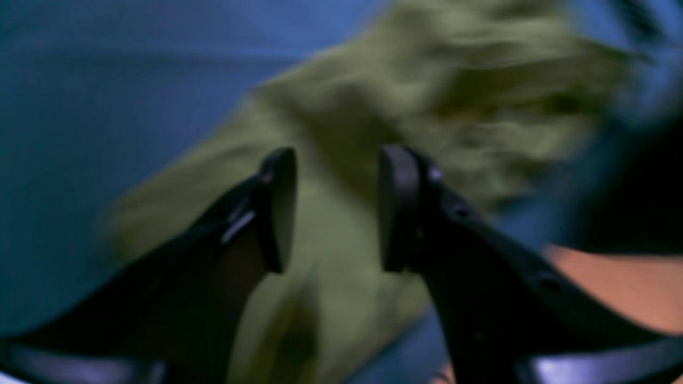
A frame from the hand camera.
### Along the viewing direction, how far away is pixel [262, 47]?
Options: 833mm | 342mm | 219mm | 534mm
219mm

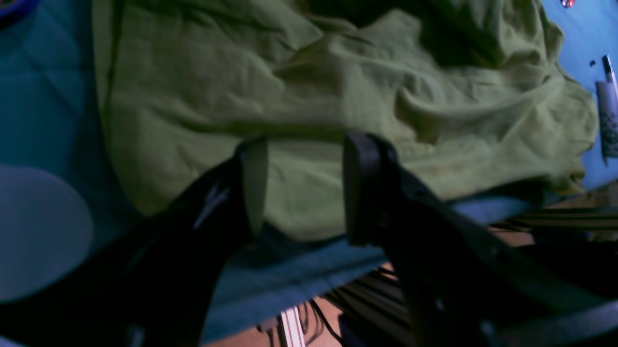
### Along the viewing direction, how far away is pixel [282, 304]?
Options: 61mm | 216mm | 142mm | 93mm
216mm

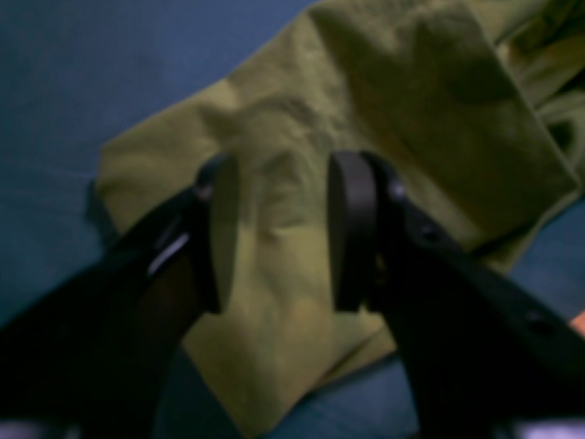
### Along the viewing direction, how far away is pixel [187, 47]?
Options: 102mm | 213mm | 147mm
213mm

